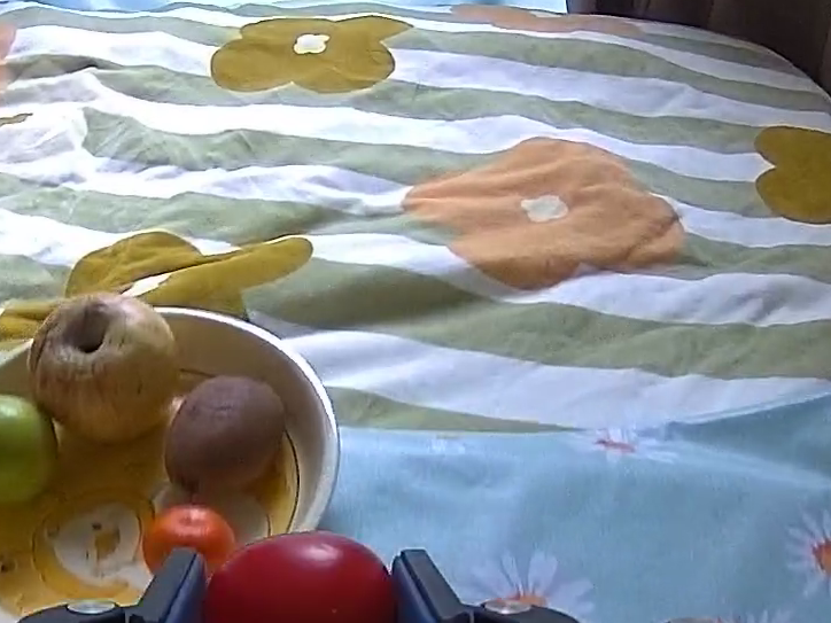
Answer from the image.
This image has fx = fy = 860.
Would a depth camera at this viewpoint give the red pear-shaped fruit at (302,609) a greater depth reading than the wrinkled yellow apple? no
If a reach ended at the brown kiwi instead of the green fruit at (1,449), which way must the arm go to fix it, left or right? left
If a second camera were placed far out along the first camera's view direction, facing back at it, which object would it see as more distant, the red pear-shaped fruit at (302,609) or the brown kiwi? the red pear-shaped fruit
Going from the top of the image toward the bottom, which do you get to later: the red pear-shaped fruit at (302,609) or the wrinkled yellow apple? the red pear-shaped fruit
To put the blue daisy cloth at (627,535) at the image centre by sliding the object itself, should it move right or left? left
